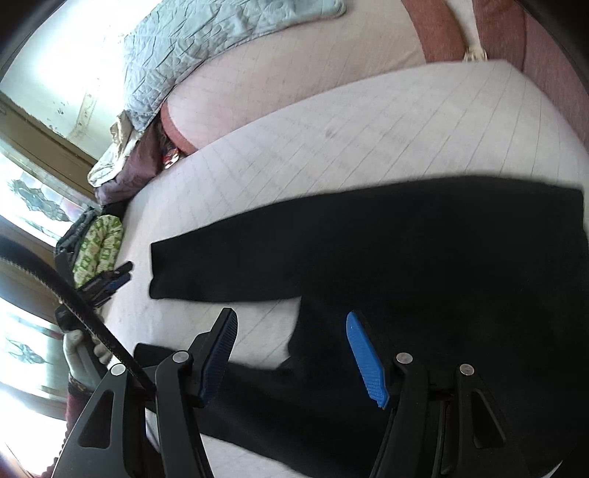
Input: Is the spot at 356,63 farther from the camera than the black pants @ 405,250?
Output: Yes
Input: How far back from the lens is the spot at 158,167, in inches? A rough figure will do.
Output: 23
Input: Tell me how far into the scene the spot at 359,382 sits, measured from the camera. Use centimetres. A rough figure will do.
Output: 13
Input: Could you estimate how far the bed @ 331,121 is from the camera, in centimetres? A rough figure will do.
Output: 27
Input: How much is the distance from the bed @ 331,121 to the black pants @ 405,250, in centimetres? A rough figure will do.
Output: 21
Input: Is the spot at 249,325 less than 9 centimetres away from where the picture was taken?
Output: No
